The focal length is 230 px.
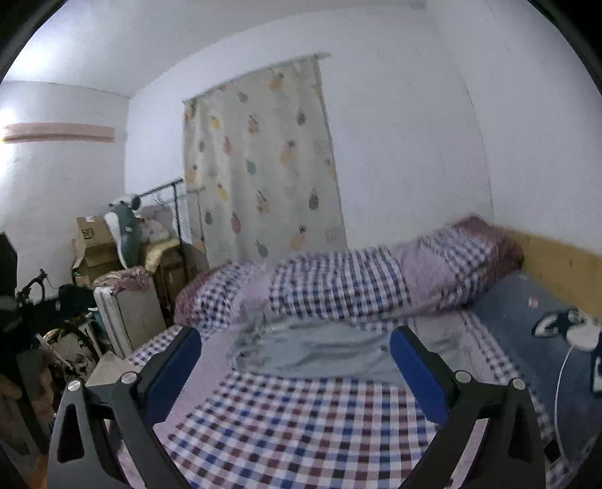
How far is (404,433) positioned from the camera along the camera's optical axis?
42.0 centimetres

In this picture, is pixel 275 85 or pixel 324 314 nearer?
pixel 324 314

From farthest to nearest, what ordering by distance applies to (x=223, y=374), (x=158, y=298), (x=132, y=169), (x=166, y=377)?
(x=132, y=169)
(x=158, y=298)
(x=223, y=374)
(x=166, y=377)

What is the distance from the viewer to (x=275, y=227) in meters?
1.56

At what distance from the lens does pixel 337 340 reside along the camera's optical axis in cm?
85.4

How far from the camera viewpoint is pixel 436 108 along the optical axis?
3.552 ft

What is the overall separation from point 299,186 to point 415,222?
2.572ft

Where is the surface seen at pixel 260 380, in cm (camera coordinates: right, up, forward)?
(-12.7, -41.1, 71.8)

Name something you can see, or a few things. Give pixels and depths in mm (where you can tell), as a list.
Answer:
- checked sheet (301,425): 502 mm
- clothes rack (177,211): 1556 mm
- plush toy (126,230): 1397 mm
- blue blanket (533,341)
- wooden bed board (557,260)

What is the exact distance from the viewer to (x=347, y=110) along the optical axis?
1252 mm

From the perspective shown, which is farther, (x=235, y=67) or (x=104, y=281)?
(x=235, y=67)

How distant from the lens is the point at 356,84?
1.19m

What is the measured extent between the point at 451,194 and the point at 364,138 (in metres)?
0.67

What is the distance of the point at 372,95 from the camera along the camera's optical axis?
1.18 metres

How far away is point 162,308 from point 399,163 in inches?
75.75

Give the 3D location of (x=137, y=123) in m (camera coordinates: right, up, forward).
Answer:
(-1.691, 1.453, 1.695)

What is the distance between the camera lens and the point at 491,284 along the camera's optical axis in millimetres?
821

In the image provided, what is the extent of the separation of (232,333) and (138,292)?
78.0 centimetres
